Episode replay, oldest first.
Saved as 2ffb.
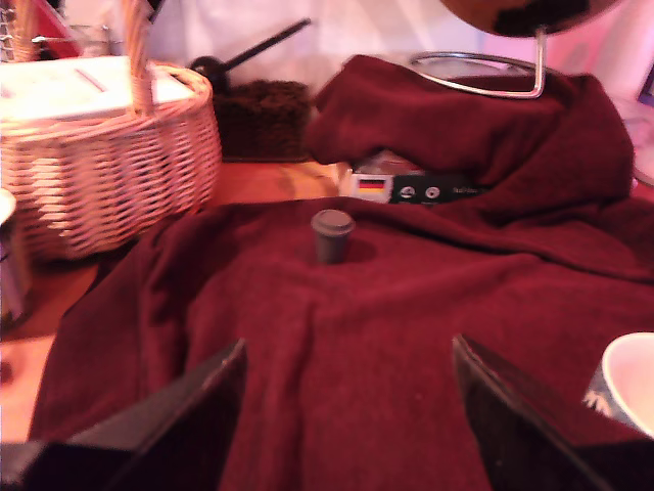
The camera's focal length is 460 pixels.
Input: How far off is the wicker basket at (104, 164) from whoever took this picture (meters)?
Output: 0.339
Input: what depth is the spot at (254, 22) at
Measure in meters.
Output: 0.553
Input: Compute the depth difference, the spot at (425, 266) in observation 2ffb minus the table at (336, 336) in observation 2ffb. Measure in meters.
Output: 0.079
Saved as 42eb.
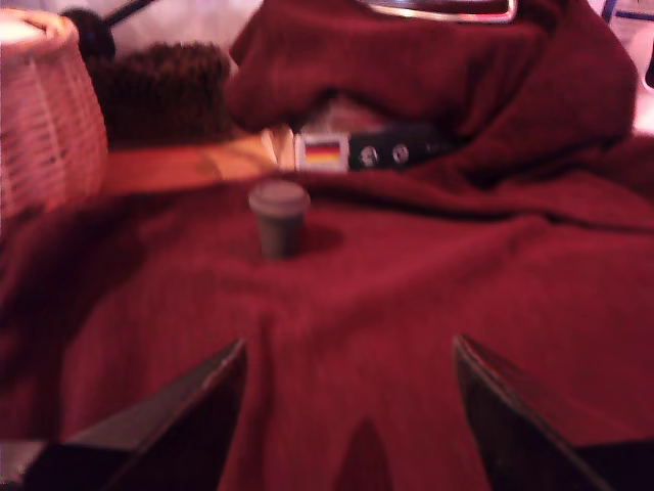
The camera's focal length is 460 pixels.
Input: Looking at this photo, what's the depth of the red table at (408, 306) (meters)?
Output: 0.248
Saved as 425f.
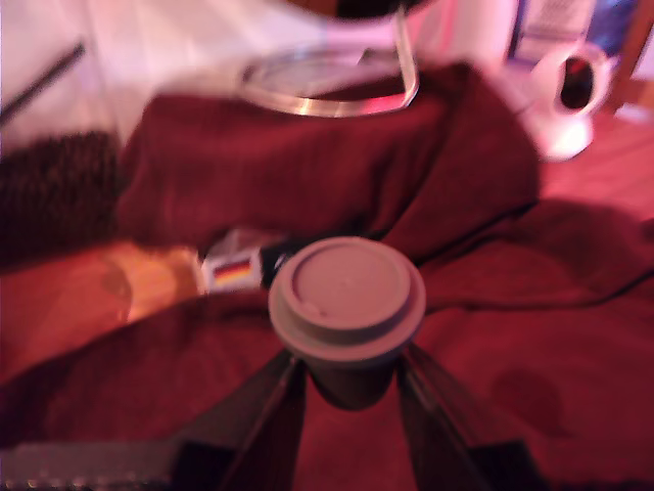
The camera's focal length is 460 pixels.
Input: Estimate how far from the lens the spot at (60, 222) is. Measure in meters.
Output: 0.390
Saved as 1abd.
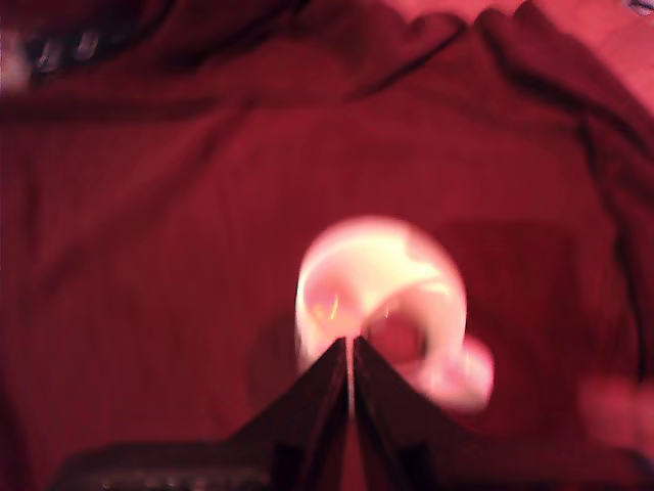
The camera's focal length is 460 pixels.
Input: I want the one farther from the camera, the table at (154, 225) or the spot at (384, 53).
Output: spot at (384, 53)
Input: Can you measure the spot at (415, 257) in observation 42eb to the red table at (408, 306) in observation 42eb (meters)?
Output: 0.047
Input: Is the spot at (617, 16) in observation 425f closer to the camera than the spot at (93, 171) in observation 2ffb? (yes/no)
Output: no
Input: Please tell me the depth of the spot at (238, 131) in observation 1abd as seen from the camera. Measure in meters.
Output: 0.356
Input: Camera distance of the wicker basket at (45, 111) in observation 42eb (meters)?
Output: 0.260
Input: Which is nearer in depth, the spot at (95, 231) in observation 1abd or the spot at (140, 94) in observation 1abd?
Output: spot at (95, 231) in observation 1abd
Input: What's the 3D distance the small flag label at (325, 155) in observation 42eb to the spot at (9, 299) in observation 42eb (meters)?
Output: 0.217
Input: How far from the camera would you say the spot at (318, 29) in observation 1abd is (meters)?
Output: 0.395
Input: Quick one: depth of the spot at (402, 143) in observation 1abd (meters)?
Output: 0.377
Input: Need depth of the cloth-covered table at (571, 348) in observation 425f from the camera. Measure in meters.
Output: 0.312
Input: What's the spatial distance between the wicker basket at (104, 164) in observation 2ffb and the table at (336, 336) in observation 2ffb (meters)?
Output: 0.211
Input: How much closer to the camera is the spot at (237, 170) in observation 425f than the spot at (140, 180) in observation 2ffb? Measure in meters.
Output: 0.081
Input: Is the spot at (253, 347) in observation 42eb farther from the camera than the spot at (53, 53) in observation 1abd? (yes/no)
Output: no
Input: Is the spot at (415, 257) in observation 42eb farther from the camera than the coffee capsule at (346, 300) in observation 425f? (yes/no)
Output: yes
